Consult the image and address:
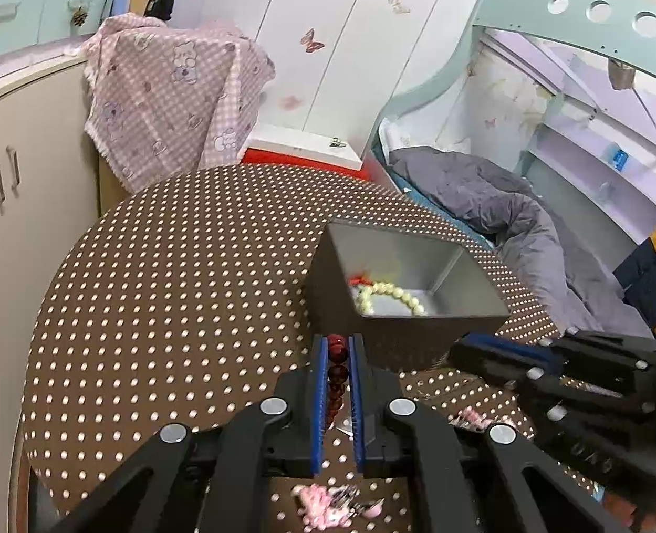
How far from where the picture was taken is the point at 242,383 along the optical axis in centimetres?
18.8

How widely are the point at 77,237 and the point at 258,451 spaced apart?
1153 millimetres

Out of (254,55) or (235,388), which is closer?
(235,388)

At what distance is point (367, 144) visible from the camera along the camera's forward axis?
1.739m

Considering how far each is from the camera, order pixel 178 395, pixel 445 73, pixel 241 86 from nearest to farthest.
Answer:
pixel 178 395
pixel 241 86
pixel 445 73

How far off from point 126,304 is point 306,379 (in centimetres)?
17.3

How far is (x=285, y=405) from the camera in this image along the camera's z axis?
7.8 centimetres

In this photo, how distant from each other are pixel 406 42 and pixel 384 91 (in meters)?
0.311

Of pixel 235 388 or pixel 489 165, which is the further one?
pixel 489 165

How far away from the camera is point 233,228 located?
302mm

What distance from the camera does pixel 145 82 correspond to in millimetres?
726

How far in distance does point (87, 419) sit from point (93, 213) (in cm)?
112.6

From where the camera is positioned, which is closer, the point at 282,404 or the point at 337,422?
the point at 282,404

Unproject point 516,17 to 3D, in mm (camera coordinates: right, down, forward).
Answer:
(858, -1156, 971)

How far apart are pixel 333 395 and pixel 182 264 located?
7.31 inches

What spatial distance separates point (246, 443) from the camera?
64mm

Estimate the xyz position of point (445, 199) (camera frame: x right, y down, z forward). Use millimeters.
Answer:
(491, -283, 1284)

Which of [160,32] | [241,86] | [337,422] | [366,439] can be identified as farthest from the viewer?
[241,86]

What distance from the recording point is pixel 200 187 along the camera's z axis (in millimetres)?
336

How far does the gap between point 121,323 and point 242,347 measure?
87 millimetres

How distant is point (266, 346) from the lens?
0.215 metres

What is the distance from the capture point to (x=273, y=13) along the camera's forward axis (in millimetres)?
1182

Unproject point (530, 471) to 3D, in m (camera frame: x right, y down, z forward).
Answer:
(0.044, 0.045, 0.050)
